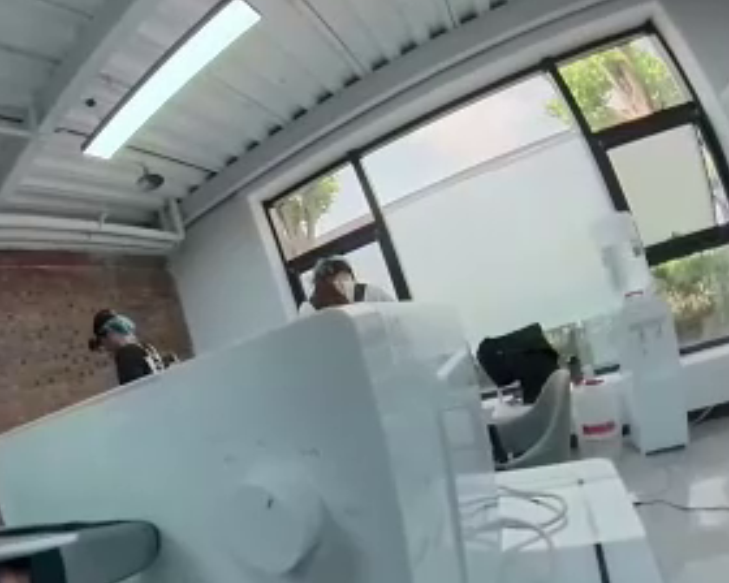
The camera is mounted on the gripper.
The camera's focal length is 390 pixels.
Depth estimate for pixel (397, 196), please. 330.1 cm or so.
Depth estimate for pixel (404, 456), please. 13.8 cm or so.
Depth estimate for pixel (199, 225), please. 354.6 cm or so.
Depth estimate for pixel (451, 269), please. 315.3 cm or so.
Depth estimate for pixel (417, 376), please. 18.0 cm or so.
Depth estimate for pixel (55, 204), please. 250.8 cm or so.
